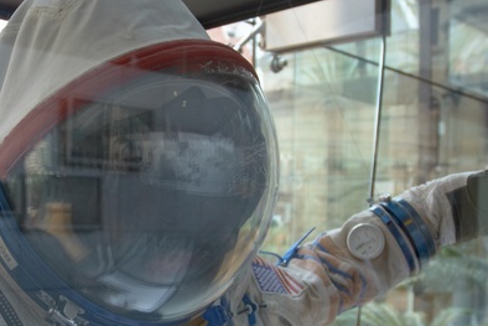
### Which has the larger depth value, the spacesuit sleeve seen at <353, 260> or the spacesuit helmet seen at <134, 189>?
the spacesuit sleeve

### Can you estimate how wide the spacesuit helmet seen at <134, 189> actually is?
12.1 in

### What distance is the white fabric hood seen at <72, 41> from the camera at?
38.5 in

